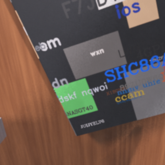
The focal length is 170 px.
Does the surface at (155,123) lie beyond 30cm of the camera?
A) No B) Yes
A) No

